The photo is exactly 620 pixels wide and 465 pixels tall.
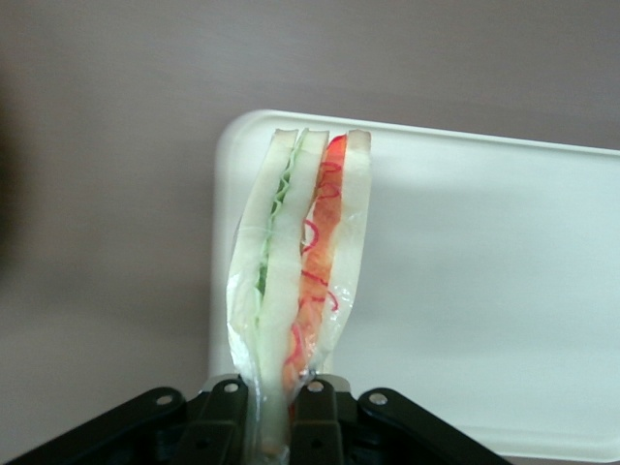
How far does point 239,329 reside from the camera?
127 mm

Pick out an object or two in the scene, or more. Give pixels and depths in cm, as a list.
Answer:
- sandwich (300, 262): 13.8 cm

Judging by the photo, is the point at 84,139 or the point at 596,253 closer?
the point at 84,139

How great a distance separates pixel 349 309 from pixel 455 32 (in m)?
0.210

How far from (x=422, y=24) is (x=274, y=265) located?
0.200 metres

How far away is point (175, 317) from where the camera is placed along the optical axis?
0.298 metres

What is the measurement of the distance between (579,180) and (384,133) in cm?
14.7

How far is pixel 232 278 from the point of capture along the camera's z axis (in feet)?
0.453

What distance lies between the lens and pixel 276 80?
0.249m

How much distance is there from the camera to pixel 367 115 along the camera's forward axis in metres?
0.257

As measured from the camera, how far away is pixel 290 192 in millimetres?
158

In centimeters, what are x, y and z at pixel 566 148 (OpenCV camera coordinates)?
(17.8, -6.2, 26.2)

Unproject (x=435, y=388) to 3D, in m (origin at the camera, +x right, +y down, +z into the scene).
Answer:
(0.105, 0.129, 0.320)

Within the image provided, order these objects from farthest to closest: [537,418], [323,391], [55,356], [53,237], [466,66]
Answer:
[537,418]
[55,356]
[53,237]
[466,66]
[323,391]

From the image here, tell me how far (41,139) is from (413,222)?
26.8 centimetres

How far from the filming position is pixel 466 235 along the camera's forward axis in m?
0.280

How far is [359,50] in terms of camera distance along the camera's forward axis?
0.245 meters

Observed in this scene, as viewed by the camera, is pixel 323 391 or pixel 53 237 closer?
pixel 323 391
